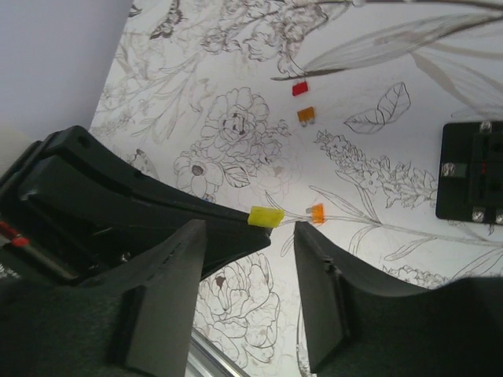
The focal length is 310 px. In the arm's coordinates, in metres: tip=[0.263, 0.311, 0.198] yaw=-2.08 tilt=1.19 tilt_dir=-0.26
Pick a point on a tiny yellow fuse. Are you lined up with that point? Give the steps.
Tiny yellow fuse: pixel (266, 217)
Where the gripper would land if it went straight down: (352, 247)
Gap right in the image ~ -0.004 m
Gap up in the image ~ 0.008 m
Image right, in the arm's axes = (cos(yaw), sin(yaw)) = (cos(-2.08), sin(-2.08)) = (-0.487, -0.873)
Image up, in the arm's axes = (-sin(yaw), cos(yaw)) = (0.873, -0.487)
Move = gap right * image right + gap up * image up = -0.004 * (-0.487, -0.873) + 0.008 * (0.873, -0.487) = (0.009, 0.000) m
New position = tip + move = (0.263, 0.311) + (0.009, 0.000) = (0.272, 0.311) m
Length of the move = sqrt(0.009**2 + 0.000**2) = 0.009 m
Lined up (within 0.02 m)? 0.009 < 0.02, so yes
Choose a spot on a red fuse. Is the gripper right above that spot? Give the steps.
Red fuse: pixel (299, 88)
Where the gripper would land if it went straight down: (352, 247)
Gap right in the image ~ -0.043 m
Gap up in the image ~ 0.186 m
Image right, in the arm's axes = (cos(yaw), sin(yaw)) = (cos(-2.08), sin(-2.08)) = (-0.487, -0.873)
Image up, in the arm's axes = (-sin(yaw), cos(yaw)) = (0.873, -0.487)
Move = gap right * image right + gap up * image up = -0.043 * (-0.487, -0.873) + 0.186 * (0.873, -0.487) = (0.183, -0.053) m
New position = tip + move = (0.263, 0.311) + (0.183, -0.053) = (0.446, 0.258) m
Length of the move = sqrt(0.183**2 + (-0.053)**2) = 0.191 m
Lined up (within 0.02 m)? 0.191 >= 0.02, so no
